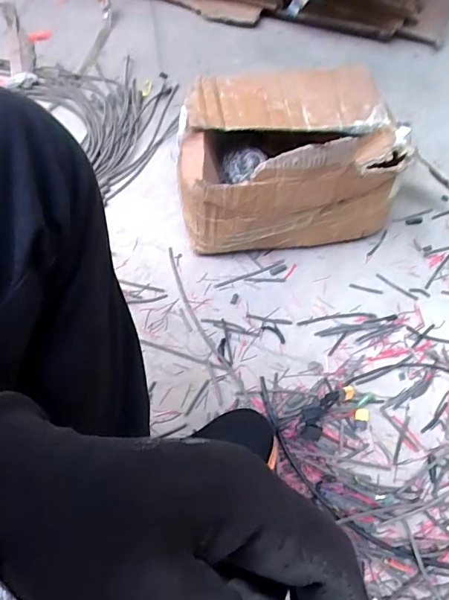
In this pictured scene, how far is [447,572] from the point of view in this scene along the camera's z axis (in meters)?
0.523

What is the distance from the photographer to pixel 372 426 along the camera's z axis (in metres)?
0.602

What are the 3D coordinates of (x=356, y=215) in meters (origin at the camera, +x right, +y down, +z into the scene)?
(0.195, -0.124, 0.686)

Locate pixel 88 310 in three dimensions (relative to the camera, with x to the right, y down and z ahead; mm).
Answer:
(-98, 7, 335)

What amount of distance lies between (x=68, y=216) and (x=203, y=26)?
33.21 inches

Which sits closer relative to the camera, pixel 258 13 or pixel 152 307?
pixel 152 307

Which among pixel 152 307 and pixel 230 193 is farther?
pixel 152 307

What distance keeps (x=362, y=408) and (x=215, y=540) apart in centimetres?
49.5

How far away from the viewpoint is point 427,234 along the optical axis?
29.62 inches

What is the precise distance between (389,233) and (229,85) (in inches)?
13.52

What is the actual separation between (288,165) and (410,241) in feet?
0.931

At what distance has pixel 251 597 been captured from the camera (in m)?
0.155

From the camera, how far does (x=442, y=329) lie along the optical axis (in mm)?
671

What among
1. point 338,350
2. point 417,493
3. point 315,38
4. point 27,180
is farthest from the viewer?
point 315,38

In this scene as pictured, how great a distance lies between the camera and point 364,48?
3.296ft

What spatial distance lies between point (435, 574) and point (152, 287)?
0.505m

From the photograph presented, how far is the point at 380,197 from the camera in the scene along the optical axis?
0.672m

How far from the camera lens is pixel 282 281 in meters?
0.704

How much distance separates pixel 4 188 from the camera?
0.246 metres

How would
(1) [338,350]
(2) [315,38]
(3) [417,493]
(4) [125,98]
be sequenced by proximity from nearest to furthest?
1. (3) [417,493]
2. (1) [338,350]
3. (4) [125,98]
4. (2) [315,38]

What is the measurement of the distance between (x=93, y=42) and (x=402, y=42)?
25.96 inches

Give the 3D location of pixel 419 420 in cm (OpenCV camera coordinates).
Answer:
(25.6, 15.8, 60.9)
